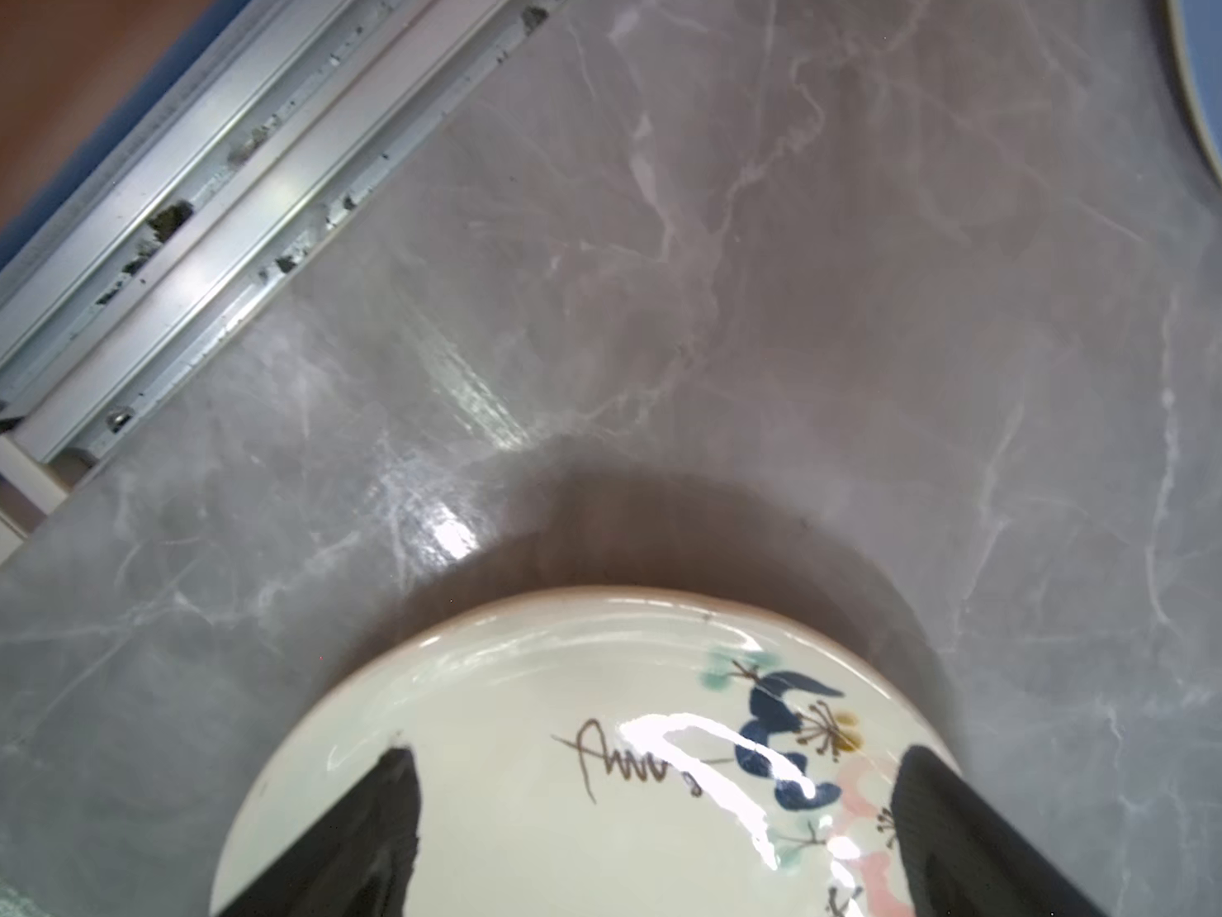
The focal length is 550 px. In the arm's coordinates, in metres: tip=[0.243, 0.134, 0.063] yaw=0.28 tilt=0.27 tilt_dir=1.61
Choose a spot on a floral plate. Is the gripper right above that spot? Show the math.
Floral plate: pixel (656, 747)
Going straight down, the gripper lands at: (653, 654)
Offset right in the picture ≈ 0.002 m
Offset up in the picture ≈ -0.027 m
Picture right, in the arm's axes = (cos(yaw), sin(yaw)) = (cos(0.28), sin(0.28)) = (0.961, 0.276)
Picture up, in the arm's axes = (-sin(yaw), cos(yaw)) = (-0.276, 0.961)
Move = offset right * picture right + offset up * picture up = 0.002 * (0.961, 0.276) + (-0.027) * (-0.276, 0.961) = (0.009, -0.025) m
New position = tip + move = (0.243, 0.134) + (0.009, -0.025) = (0.252, 0.109) m
Length of the move = sqrt(0.009^2 + (-0.025)^2) = 0.027 m
Lined up (within 0.02 m)? 0.027 >= 0.02, so no
